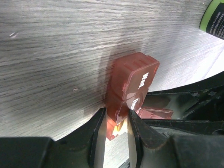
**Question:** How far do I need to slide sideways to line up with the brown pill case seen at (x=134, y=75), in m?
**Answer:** Right 0.015 metres

